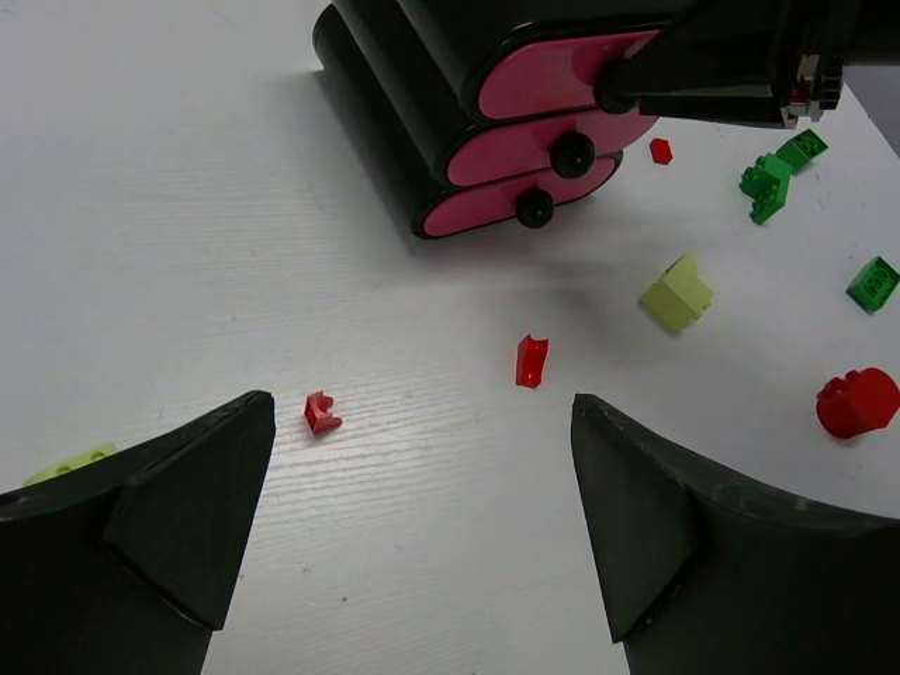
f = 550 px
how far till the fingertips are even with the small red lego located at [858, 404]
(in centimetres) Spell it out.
sixteen centimetres
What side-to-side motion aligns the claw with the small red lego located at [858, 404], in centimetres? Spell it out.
right thirty-four centimetres
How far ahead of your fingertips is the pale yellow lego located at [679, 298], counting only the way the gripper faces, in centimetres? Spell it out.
twenty-two centimetres
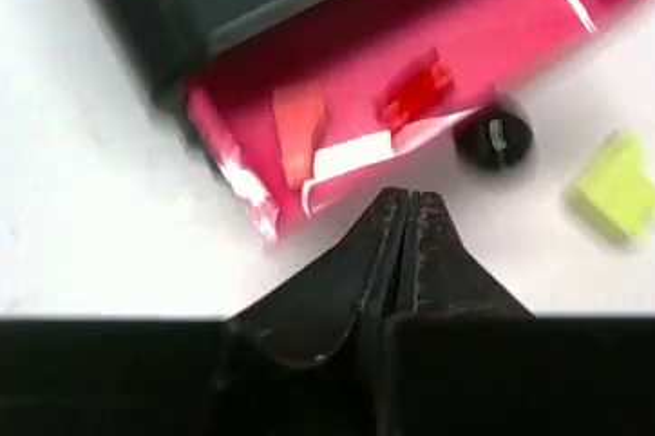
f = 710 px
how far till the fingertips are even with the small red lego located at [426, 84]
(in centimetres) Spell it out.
ten centimetres
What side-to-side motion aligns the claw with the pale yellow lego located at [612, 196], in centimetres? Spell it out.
right ten centimetres
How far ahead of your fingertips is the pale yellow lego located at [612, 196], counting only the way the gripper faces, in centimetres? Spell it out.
fourteen centimetres
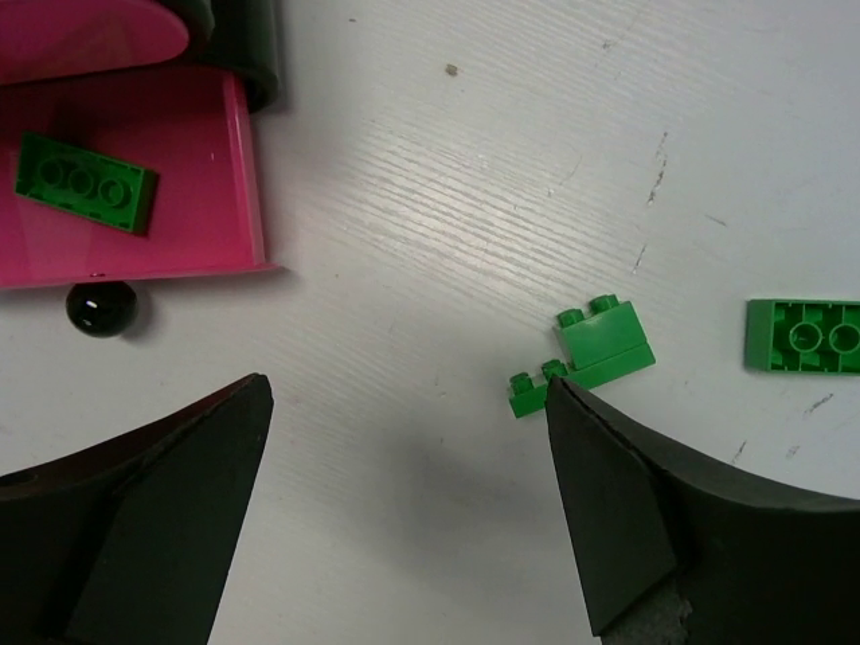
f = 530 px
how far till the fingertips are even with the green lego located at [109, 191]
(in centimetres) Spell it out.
thirteen centimetres
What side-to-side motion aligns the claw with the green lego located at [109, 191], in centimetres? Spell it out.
left fifteen centimetres
